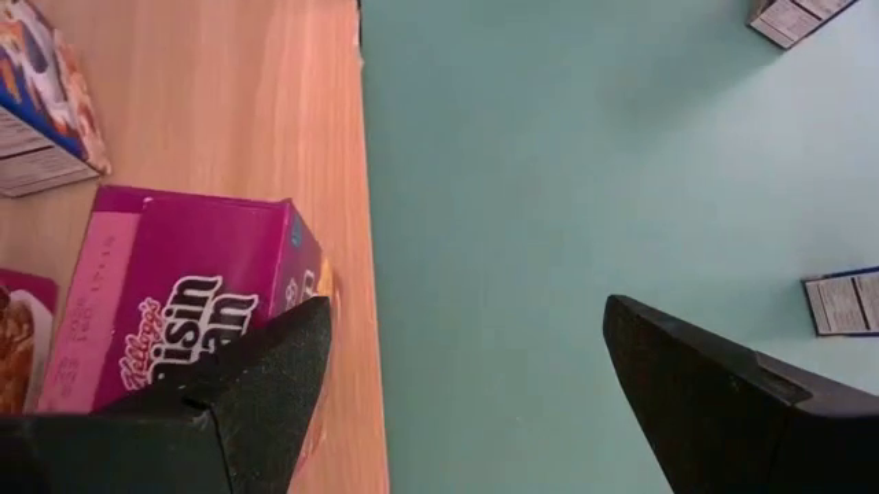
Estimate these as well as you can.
Is the fingertip distance to the pink cereal box @ (29, 292) shorter than 7.9 cm?
=> No
